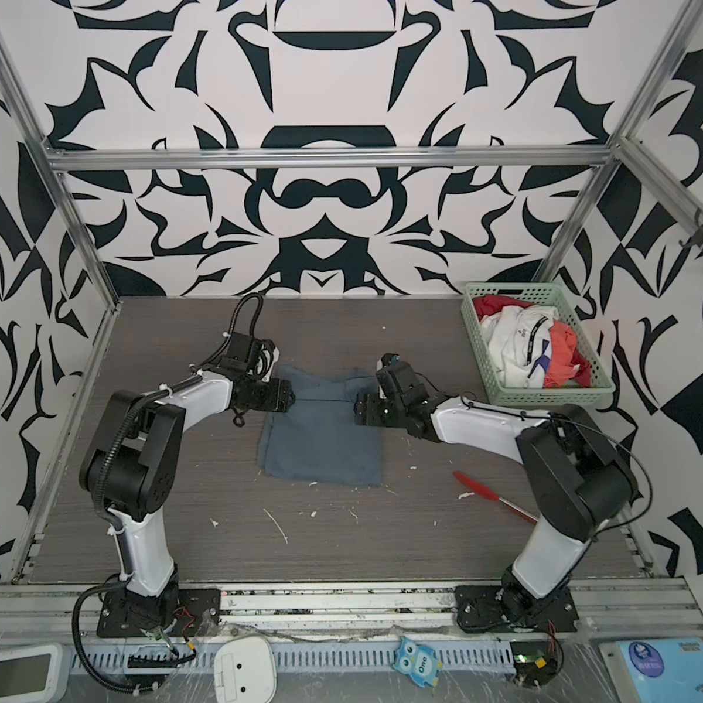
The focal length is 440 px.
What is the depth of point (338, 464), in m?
0.899
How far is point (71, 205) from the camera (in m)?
1.036
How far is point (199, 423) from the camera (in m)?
0.633
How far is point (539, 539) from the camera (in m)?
0.586
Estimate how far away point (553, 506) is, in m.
0.503
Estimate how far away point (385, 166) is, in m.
0.993
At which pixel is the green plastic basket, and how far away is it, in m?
(538, 326), 1.052 m
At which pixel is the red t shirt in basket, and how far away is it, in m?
(567, 366), 0.999 m
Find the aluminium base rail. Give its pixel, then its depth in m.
(0, 614), 0.766 m
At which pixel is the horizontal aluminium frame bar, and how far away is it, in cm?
(59, 159), 94.6 cm
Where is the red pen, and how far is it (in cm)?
(461, 477), 88.9 cm
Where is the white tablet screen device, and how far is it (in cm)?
(8, 671), 85.8 cm
